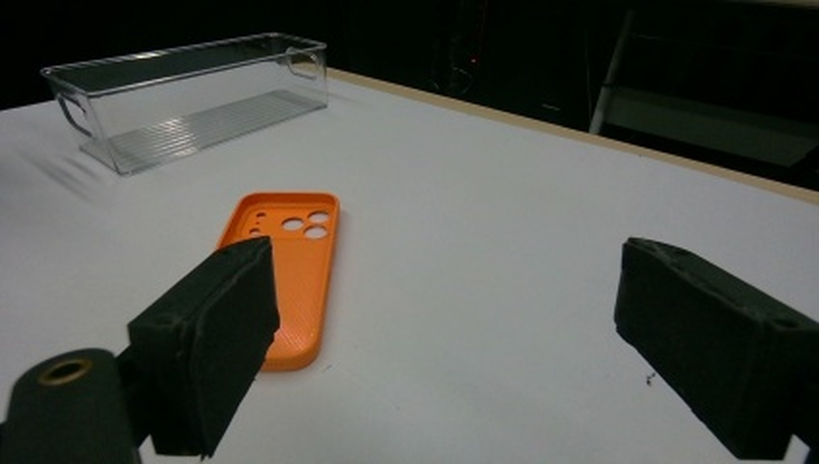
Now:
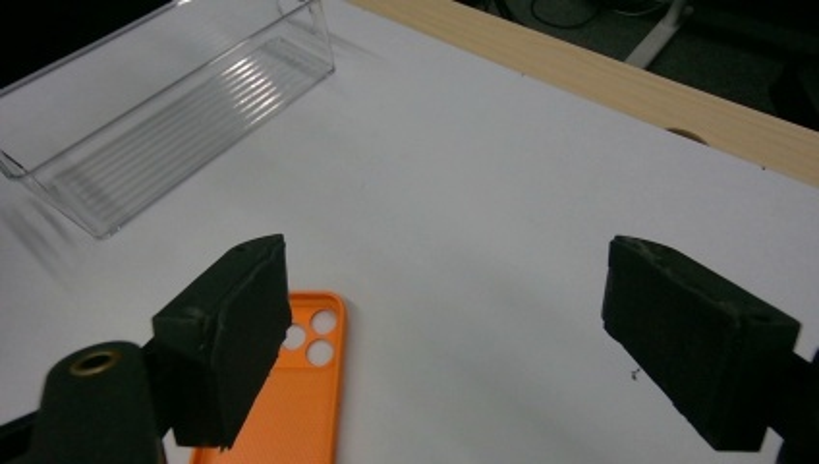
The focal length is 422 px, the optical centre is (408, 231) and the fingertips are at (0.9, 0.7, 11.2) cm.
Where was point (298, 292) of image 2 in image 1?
[298, 193]
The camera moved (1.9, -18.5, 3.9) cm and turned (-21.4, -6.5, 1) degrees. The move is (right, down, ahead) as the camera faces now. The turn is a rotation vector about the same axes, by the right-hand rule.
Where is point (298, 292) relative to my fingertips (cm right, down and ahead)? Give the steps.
In image 1: (298, 193)
Lens distortion: small
Without the rotation = (298, 193) rotated by (21.4, 6.5, -1) degrees = (337, 25)
Parallax in y = 25 − 292 = -267 px
Pixels from centre = 25 − 231 = -206 px
Depth = (focal length × move down − pixels from centre × move ahead) ÷ parallax = (422 × (-18.5) − (-206) × 3.9) ÷ (-267) = (-7807 − (-803.4)) ÷ (-267) = -7003.6 ÷ (-267) = 26.2 cm
Right of the camera = (x − centre x) × depth ÷ focal length = (298 − 408) × 26.2 ÷ 422 = -6.8 cm
Down from the camera = (y − centre y) × depth ÷ focal length = (292 − 231) × 26.2 ÷ 422 = 3.8 cm
From the fingertips = (right, down, depth) − fingertips = (-6.8, 3.8, 26.2) − (0.9, 0.7, 11.2) = (-7.7, 3.1, 15.0) cm
Between the fingers? no
